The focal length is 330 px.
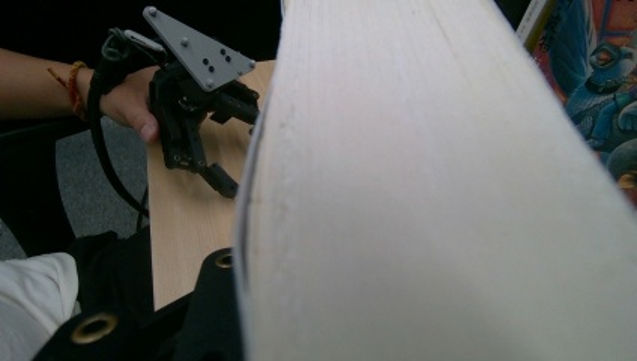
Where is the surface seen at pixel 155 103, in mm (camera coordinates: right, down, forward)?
(-149, -71, 297)

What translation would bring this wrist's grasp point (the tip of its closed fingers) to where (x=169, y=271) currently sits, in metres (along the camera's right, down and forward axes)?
(-0.135, 0.070, 0.162)

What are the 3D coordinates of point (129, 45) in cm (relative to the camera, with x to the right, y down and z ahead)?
(-17.0, -12.2, 29.3)

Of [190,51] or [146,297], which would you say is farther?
[146,297]

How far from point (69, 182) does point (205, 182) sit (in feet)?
3.62

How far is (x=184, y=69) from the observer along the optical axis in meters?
0.28

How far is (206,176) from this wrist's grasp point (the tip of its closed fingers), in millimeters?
225

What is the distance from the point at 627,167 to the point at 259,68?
0.47 metres

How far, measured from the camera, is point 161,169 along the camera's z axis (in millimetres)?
352

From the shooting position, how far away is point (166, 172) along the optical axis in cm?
35.0

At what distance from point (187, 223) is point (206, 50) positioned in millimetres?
156

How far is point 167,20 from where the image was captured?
0.819 feet

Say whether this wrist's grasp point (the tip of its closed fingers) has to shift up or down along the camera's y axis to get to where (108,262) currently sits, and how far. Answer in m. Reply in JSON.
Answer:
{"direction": "down", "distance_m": 0.079}

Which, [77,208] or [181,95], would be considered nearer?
[181,95]

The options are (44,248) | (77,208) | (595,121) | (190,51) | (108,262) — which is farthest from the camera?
(77,208)

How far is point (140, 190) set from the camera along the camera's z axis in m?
1.12

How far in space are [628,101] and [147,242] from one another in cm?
48.8

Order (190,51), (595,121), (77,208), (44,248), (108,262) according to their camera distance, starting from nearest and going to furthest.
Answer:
(190,51)
(595,121)
(108,262)
(44,248)
(77,208)

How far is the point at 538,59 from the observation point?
259mm

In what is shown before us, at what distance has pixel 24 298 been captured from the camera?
0.29 metres

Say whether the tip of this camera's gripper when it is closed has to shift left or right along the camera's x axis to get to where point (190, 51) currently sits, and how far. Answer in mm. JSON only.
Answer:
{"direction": "left", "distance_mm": 110}

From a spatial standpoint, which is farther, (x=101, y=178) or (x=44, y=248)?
(x=101, y=178)

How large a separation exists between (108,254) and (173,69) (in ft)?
0.70

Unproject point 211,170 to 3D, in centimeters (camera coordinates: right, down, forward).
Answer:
(-10.0, -0.9, 30.5)

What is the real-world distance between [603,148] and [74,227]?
4.209ft

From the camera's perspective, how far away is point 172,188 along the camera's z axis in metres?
0.34

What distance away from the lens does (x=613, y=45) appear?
0.25 meters
